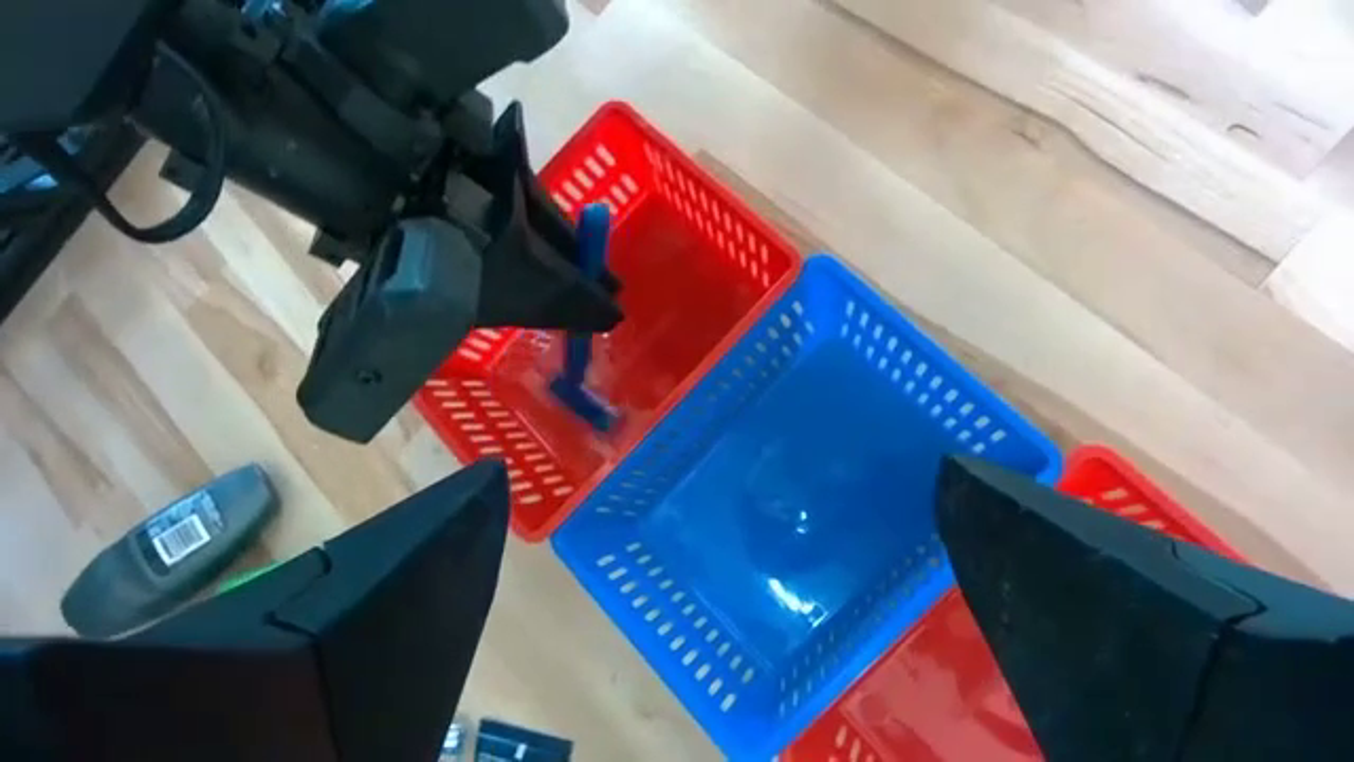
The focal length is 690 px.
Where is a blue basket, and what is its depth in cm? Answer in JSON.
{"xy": [749, 542], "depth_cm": 30.2}
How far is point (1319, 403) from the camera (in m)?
0.258
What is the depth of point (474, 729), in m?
0.323
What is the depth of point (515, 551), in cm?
33.2
